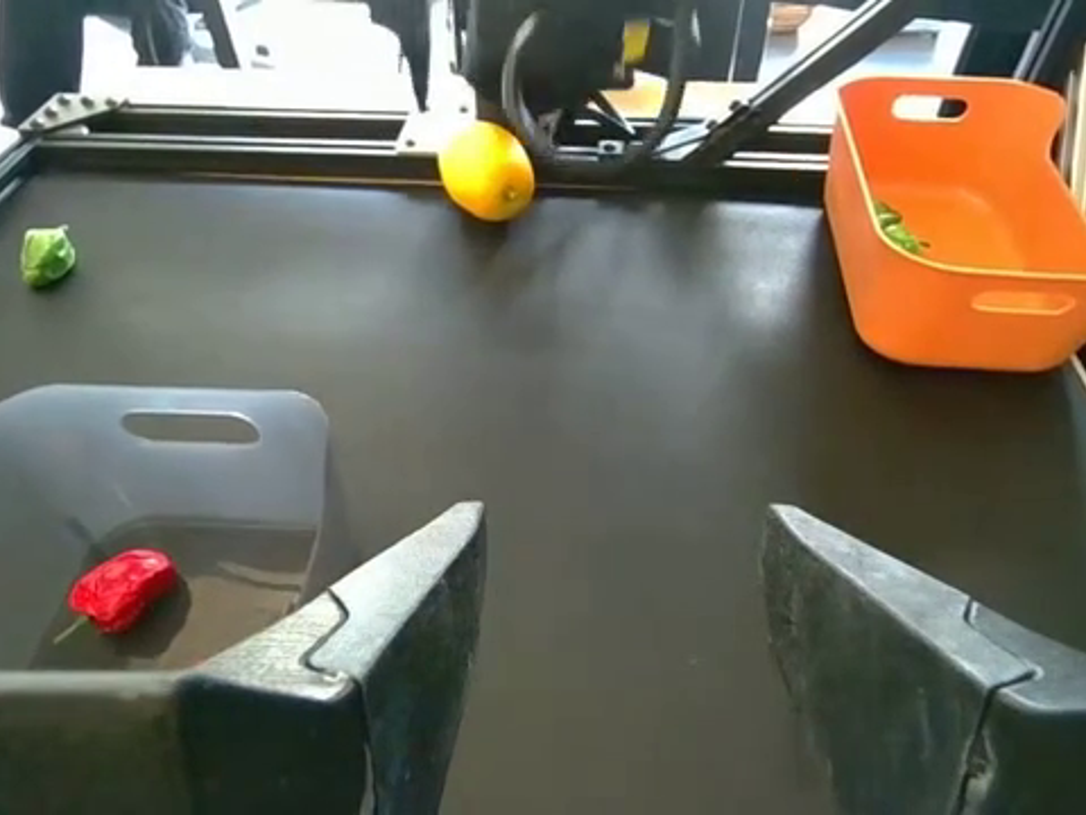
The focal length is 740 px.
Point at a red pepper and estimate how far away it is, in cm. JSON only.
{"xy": [116, 589], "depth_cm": 29.3}
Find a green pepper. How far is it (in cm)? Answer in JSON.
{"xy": [46, 259], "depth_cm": 45.2}
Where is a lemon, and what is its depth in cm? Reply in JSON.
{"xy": [485, 166], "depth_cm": 47.8}
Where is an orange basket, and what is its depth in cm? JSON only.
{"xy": [1012, 286], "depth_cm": 35.0}
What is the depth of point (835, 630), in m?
0.082
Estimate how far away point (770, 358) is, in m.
0.417
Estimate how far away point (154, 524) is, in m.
0.338
